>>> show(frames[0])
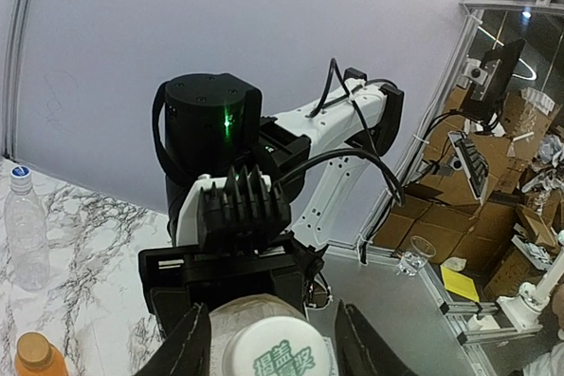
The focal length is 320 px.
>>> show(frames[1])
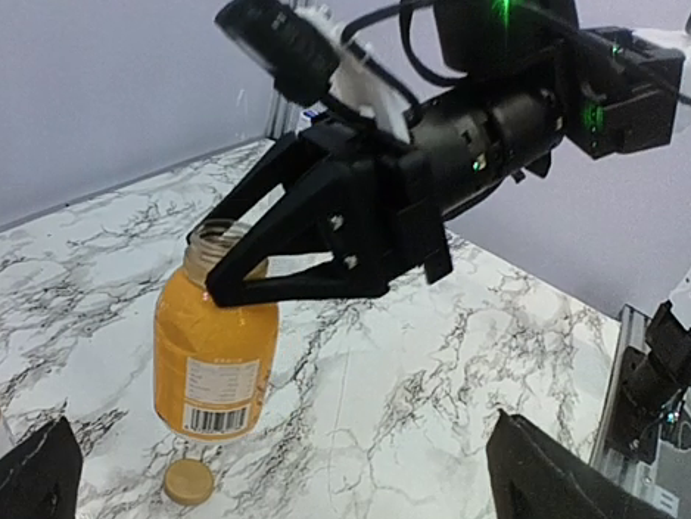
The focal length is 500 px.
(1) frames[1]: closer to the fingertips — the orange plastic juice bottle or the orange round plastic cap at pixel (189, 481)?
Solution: orange plastic juice bottle
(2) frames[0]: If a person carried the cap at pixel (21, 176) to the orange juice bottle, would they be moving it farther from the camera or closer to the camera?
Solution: closer
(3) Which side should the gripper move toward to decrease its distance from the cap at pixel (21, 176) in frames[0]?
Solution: left
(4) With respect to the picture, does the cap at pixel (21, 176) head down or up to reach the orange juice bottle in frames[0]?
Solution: down
